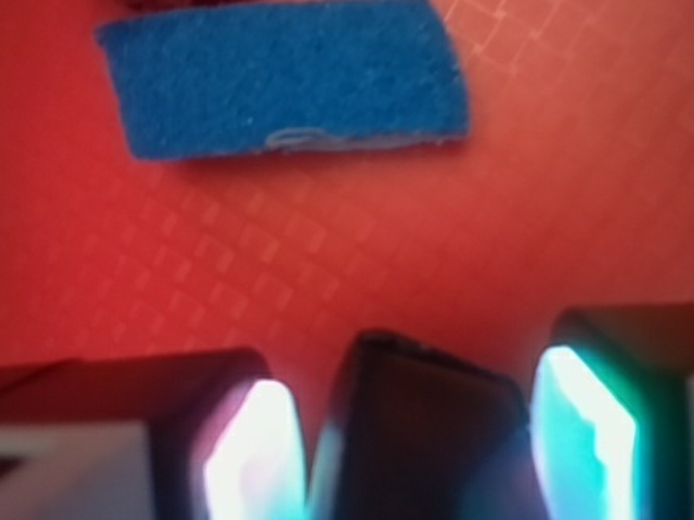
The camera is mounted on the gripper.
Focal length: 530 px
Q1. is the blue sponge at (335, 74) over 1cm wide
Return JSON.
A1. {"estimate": true}

